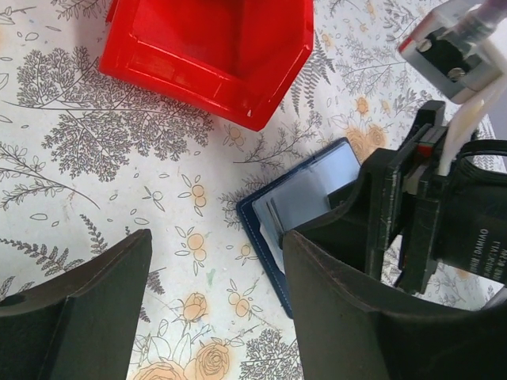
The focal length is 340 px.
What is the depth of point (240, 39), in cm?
29.2
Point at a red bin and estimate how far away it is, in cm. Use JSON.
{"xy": [215, 53], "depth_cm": 27.9}
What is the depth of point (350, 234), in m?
0.206
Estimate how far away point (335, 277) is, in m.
0.091
